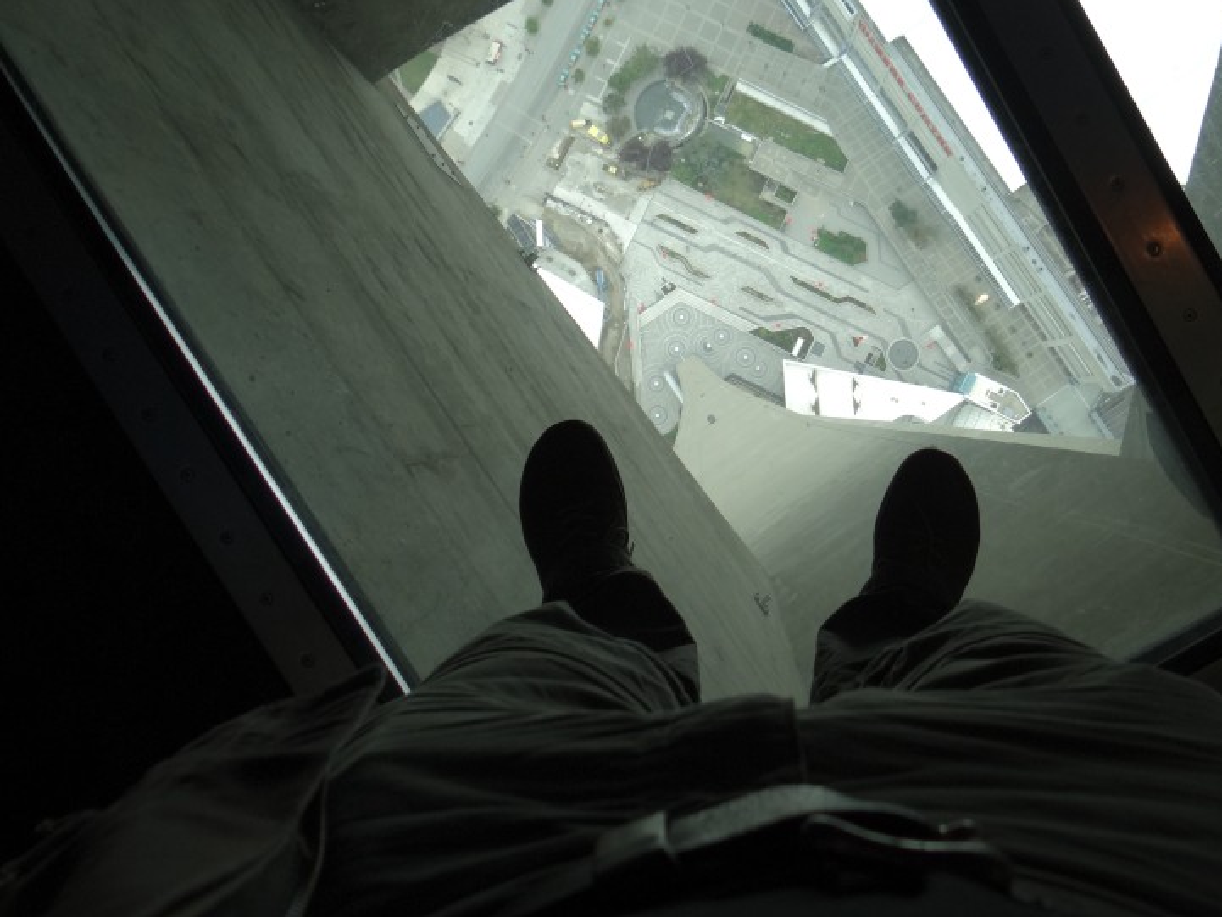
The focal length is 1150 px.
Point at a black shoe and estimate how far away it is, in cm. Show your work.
Position in the image: (573, 511)
Opposite edges: (568, 421), (577, 592)
Apparent size = sqrt((577 - 568)**2 + (592 - 421)**2) = 171 px
Physical size ~ 24.0 cm
Distance from the camera = focal length * physical size / apparent size = 1150 * 24.0 / 171 = 161.4 cm
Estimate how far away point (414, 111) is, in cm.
236.8
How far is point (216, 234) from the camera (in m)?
1.58
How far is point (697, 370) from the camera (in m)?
2.25
